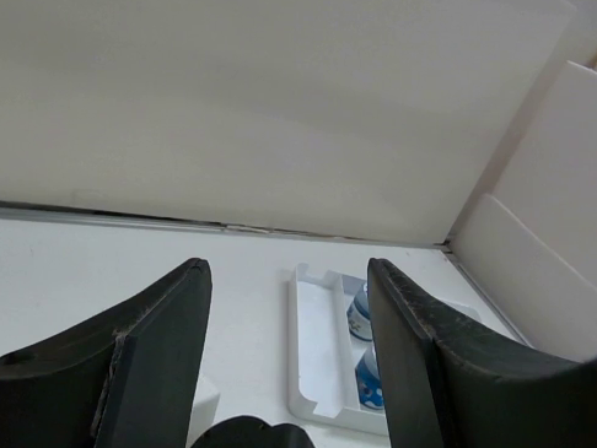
Prompt: Which is the far one, the spot at [89, 400] or the spot at [70, 195]?
A: the spot at [70, 195]
B: the spot at [89, 400]
Response: A

Prompt: Which is the far one, the spot at [554, 247] or the spot at [359, 27]?
A: the spot at [359, 27]
B: the spot at [554, 247]
Response: B

Prompt: Which is the far one, the spot at [301, 167] or the spot at [296, 436]?
A: the spot at [301, 167]
B: the spot at [296, 436]
Response: A

